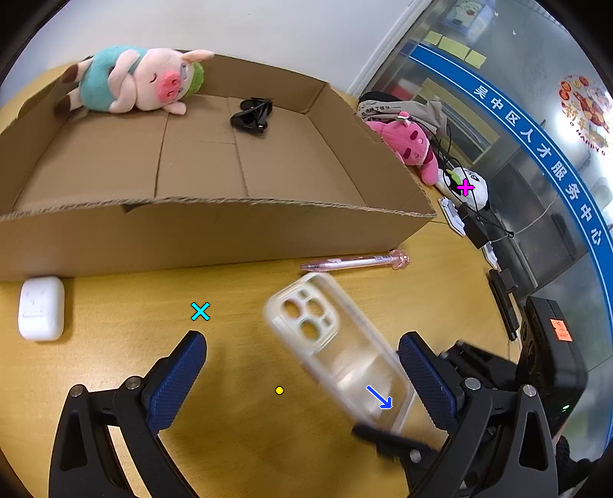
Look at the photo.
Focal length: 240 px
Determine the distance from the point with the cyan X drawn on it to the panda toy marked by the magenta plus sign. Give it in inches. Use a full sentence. The actual distance between the point with the cyan X drawn on it and the panda toy marked by the magenta plus sign is close to 27.3 inches.
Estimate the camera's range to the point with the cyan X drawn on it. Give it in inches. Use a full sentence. Measured from the camera, the point with the cyan X drawn on it is 5.8 inches away.
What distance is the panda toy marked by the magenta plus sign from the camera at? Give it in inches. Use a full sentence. As far as I can tell, the panda toy marked by the magenta plus sign is 20.6 inches from the camera.
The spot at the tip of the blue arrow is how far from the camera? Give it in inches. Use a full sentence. The camera sees the spot at the tip of the blue arrow at a depth of 6.6 inches.
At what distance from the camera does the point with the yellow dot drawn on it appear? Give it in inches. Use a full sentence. The estimated depth of the point with the yellow dot drawn on it from the camera is 5.6 inches.
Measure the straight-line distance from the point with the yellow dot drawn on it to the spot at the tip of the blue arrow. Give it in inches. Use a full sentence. The point with the yellow dot drawn on it and the spot at the tip of the blue arrow are 3.9 inches apart.
